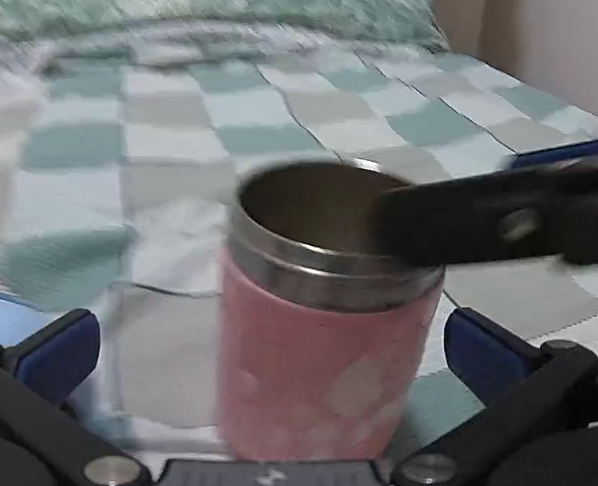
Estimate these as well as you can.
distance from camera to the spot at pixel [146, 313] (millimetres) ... 289
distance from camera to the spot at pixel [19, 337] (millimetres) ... 166
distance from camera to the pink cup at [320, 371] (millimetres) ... 171
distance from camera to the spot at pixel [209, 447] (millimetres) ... 216
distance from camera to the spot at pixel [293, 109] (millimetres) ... 624
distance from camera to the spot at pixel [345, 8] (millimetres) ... 894
